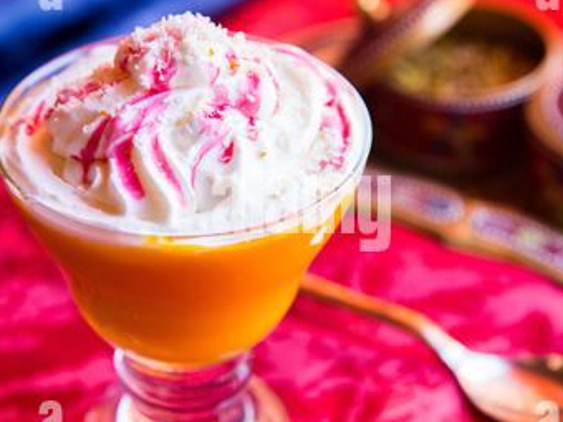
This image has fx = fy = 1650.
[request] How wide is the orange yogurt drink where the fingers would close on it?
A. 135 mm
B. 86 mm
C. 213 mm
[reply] B
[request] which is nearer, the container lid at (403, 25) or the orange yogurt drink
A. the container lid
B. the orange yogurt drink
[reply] B
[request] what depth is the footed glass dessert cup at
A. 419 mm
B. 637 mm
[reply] A
